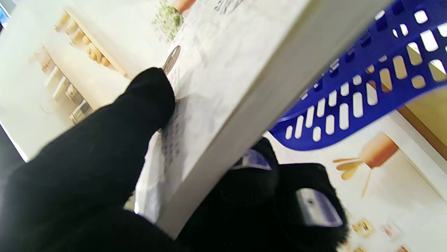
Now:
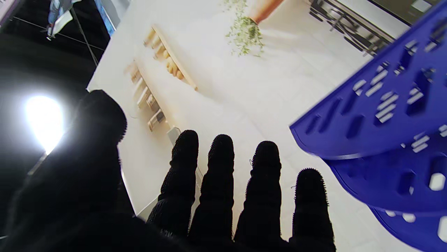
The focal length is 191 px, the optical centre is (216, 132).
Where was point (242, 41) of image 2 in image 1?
[169, 28]
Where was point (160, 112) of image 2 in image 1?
[85, 103]
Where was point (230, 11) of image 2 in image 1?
[154, 0]
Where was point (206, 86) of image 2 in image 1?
[136, 72]
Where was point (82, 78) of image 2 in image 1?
out of view
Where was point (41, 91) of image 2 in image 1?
out of view
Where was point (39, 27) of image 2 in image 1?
out of view
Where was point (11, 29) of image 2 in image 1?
out of view
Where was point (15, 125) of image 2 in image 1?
out of view
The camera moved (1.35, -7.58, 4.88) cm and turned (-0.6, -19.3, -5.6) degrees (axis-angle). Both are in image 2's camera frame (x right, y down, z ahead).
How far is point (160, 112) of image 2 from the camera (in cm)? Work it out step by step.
Match in image 1: (85, 103)
Lens distortion: small
With the camera's turn undone = (85, 103) rotated by (0.6, 19.3, 5.6) degrees = (167, 97)
Disparity in y = 97 - 112 = -15 px
Pixels from centre = 97 - 132 = -35 px
Depth = (focal length * move down - pixels from centre * move ahead) / disparity = (191 * (-7.58) - (-35) * 4.88) / (-15) = (-1447.78 - (-170.8)) / (-15) = -1276.98 / (-15) = 85.1 cm
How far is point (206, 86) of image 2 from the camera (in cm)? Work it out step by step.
Match in image 1: (136, 72)
Lens distortion: small
With the camera's turn undone = (136, 72) rotated by (0.6, 19.3, 5.6) degrees = (210, 70)
Disparity in y = 70 - 86 = -16 px
Pixels from centre = 70 - 132 = -62 px
Depth = (focal length * move down - pixels from centre * move ahead) / disparity = (191 * (-7.58) - (-62) * 4.88) / (-16) = (-1447.78 - (-302.56)) / (-16) = -1145.22 / (-16) = 71.6 cm
